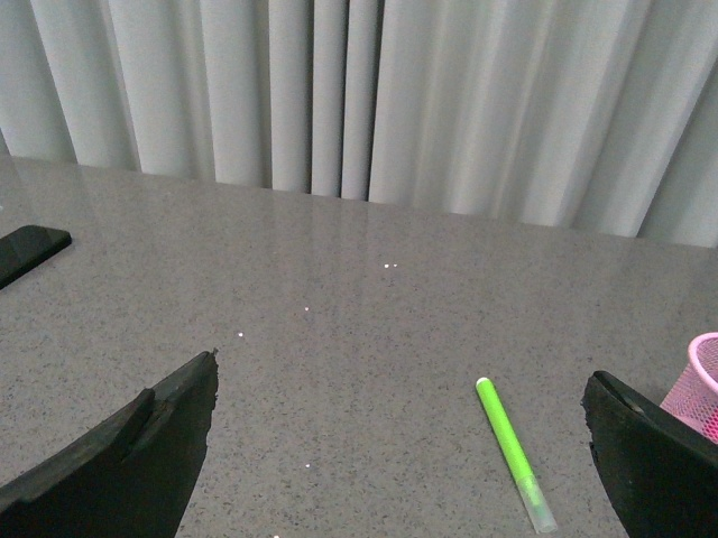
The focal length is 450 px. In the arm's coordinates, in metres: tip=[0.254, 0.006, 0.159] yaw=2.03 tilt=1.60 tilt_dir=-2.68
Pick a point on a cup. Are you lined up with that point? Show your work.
Cup: pixel (698, 388)
Where the gripper would land, going straight down: below the image
Gap right in the image ≈ 0.236 m
Gap up in the image ≈ 0.160 m
Image right, in the arm's axes = (cos(yaw), sin(yaw)) = (cos(2.03), sin(2.03)) = (-0.443, 0.896)
Image up, in the arm's axes = (-sin(yaw), cos(yaw)) = (-0.896, -0.443)
Move = gap right * image right + gap up * image up = 0.236 * (-0.443, 0.896) + 0.160 * (-0.896, -0.443) = (-0.248, 0.141) m
Goal = tip + move = (0.254, 0.006) + (-0.248, 0.141) = (0.006, 0.147) m
Distance to move = sqrt((-0.248)^2 + 0.141^2) = 0.285 m
Lined up (within 0.02 m)? 0.285 >= 0.02, so no
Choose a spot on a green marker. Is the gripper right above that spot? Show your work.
Green marker: pixel (514, 451)
Where the gripper would land, going straight down: below the image
Gap right in the image ≈ 0.112 m
Gap up in the image ≈ 0.149 m
Image right, in the arm's axes = (cos(yaw), sin(yaw)) = (cos(2.03), sin(2.03)) = (-0.443, 0.896)
Image up, in the arm's axes = (-sin(yaw), cos(yaw)) = (-0.896, -0.443)
Move = gap right * image right + gap up * image up = 0.112 * (-0.443, 0.896) + 0.149 * (-0.896, -0.443) = (-0.183, 0.034) m
Goal = tip + move = (0.254, 0.006) + (-0.183, 0.034) = (0.071, 0.040) m
Distance to move = sqrt((-0.183)^2 + 0.034^2) = 0.186 m
Lined up (within 0.02 m)? 0.186 >= 0.02, so no
